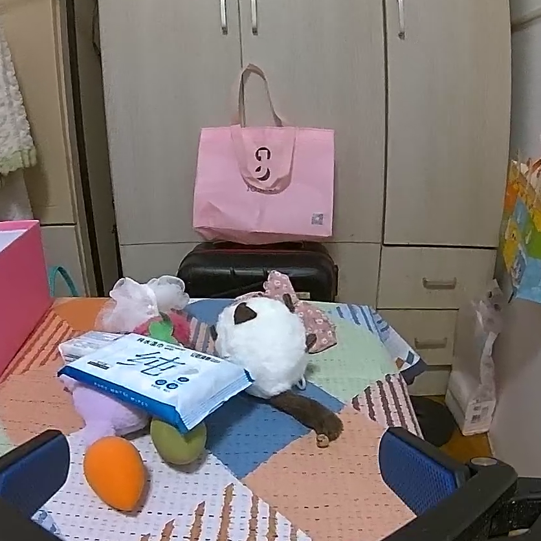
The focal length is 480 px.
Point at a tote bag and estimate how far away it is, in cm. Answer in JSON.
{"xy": [263, 185], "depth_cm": 102.9}
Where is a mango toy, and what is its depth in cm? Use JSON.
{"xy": [112, 465], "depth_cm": 28.7}
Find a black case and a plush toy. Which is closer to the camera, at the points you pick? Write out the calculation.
Black case: at (217, 270), depth ≈ 104.3 cm
Plush toy: at (260, 334), depth ≈ 37.2 cm
Comparison: 37.2 < 104.3
Answer: plush toy
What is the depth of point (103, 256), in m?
1.281
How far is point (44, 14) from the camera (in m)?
1.068
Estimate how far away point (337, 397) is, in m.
0.391
